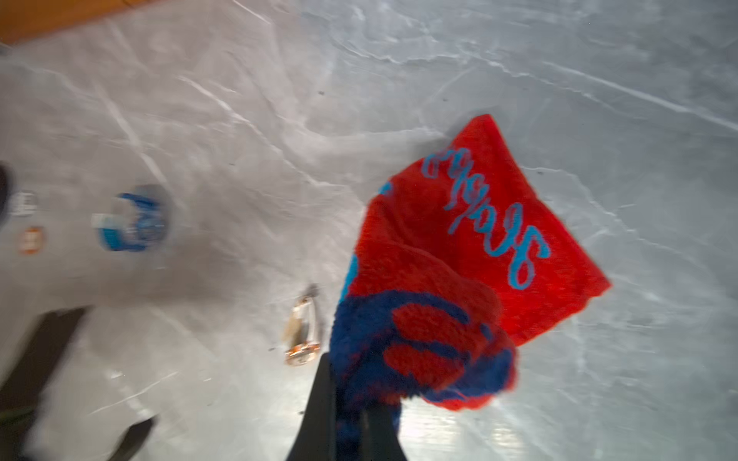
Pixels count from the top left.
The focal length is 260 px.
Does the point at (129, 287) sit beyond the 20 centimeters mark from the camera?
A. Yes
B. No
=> A
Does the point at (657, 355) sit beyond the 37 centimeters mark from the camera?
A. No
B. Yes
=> A
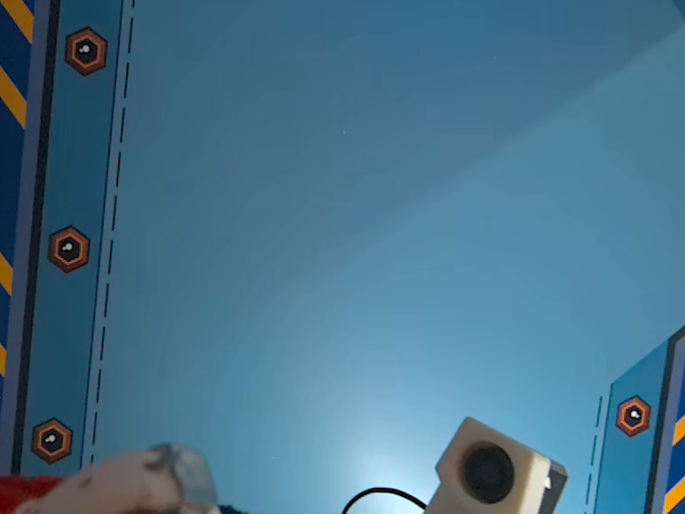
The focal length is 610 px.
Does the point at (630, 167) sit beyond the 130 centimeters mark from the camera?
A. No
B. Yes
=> A
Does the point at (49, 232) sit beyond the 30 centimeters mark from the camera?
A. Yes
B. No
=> A
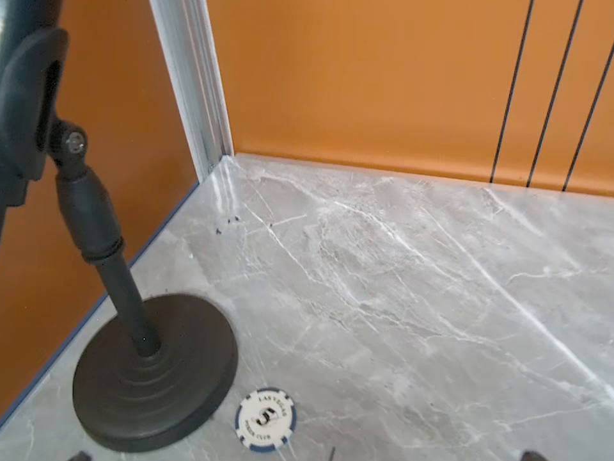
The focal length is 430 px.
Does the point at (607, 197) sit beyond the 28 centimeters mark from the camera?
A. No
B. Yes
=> B
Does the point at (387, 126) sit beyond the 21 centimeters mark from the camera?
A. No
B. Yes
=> B
